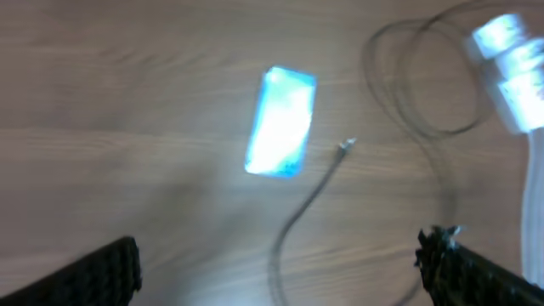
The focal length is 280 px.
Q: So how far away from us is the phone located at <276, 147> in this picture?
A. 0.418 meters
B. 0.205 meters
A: A.
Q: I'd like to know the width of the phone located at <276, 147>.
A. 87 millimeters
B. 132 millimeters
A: A.
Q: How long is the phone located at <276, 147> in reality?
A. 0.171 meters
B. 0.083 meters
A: A.
